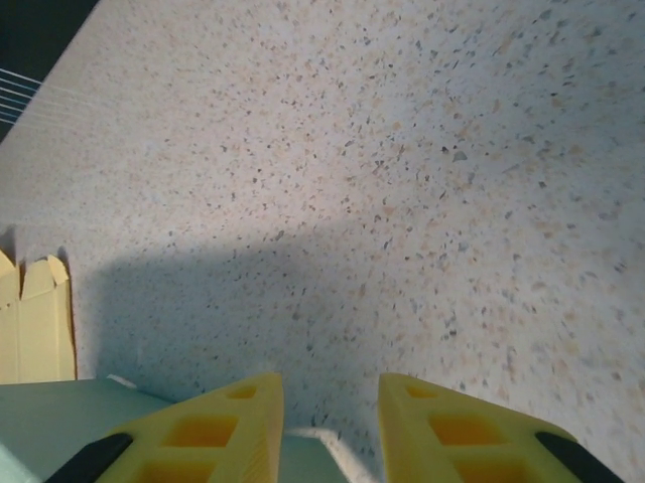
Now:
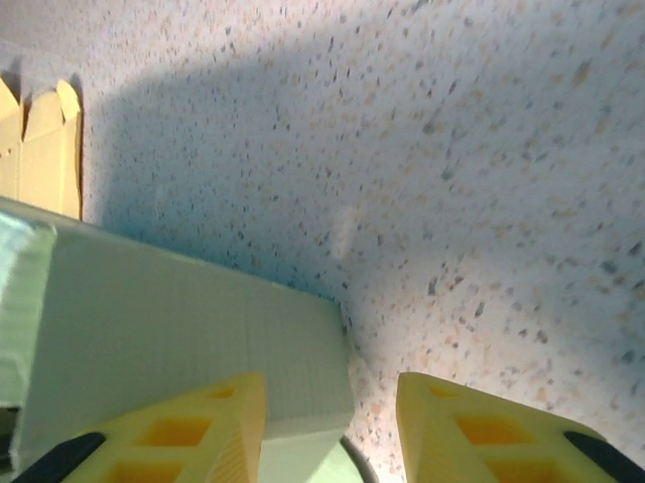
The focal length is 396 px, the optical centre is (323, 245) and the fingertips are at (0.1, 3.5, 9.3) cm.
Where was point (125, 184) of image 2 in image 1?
[109, 340]
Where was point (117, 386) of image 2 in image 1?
out of view
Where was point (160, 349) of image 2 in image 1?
out of view
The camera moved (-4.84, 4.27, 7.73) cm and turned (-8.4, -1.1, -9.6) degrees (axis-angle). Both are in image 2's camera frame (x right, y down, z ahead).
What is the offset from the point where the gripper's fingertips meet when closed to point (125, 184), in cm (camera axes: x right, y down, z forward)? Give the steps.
Match in image 1: (109, 340)
Lens distortion: small
Without the rotation = (109, 340) rotated by (8.4, 1.1, 9.6) degrees = (115, 245)
Parallax in y = 245 - 184 = 61 px
Pixels from centre = 245 - 245 = 0 px
Depth = (focal length * move down - pixels from centre * move ahead) / parallax = (396 * 4.27 - 0 * 7.73) / 61 = (1690.92 - 0) / 61 = 1690.92 / 61 = 27.7 cm
Right of the camera: about -14.0 cm
Down from the camera: about -4.3 cm
From the fingertips = (right, down, depth) - fingertips = (-14.0, -4.3, 27.7) - (0.1, 3.5, 9.3) = (-14.1, -7.8, 18.4) cm
Between the fingers? no
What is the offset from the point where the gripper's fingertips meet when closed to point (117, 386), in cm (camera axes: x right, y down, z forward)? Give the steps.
Match in image 1: out of view, so can't triangulate
Estimated depth: about 7.8 cm
Right of the camera = (x - centre x) * depth / focal length = (117 - 323) * 7.8 / 396 = -4.1 cm
Down from the camera = (y - centre y) * depth / focal length = (386 - 245) * 7.8 / 396 = 2.8 cm
From the fingertips = (right, down, depth) - fingertips = (-4.1, 2.8, 7.8) - (0.1, 3.5, 9.3) = (-4.2, -0.7, -1.5) cm
Between the fingers? maybe
